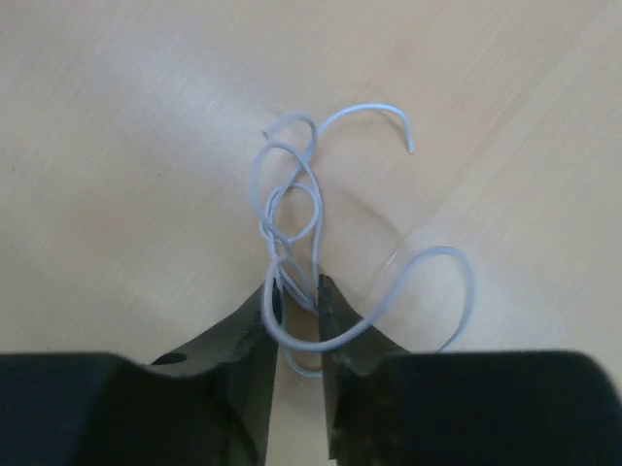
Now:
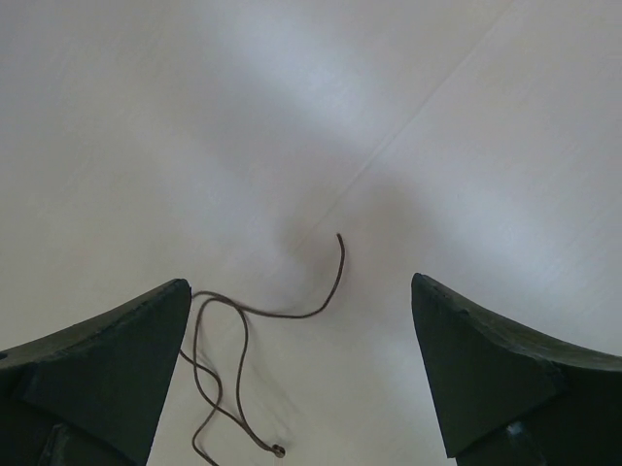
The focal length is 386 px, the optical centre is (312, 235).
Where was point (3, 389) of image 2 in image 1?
on the gripper
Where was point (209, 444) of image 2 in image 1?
out of view
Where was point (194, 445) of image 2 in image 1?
out of view
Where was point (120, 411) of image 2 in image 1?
on the gripper
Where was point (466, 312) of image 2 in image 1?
on the gripper
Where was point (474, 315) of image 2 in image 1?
on the gripper
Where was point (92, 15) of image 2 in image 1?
out of view
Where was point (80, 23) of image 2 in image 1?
out of view
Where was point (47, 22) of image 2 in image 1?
out of view
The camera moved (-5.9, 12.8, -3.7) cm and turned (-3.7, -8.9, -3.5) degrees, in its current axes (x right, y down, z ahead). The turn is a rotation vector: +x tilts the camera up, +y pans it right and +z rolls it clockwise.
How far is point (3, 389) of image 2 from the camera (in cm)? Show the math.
In image 1: it moves with the camera, so can't triangulate
Depth ~ 6.0 cm
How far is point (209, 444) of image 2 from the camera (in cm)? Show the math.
In image 1: out of view, so can't triangulate
Depth ~ 24.9 cm
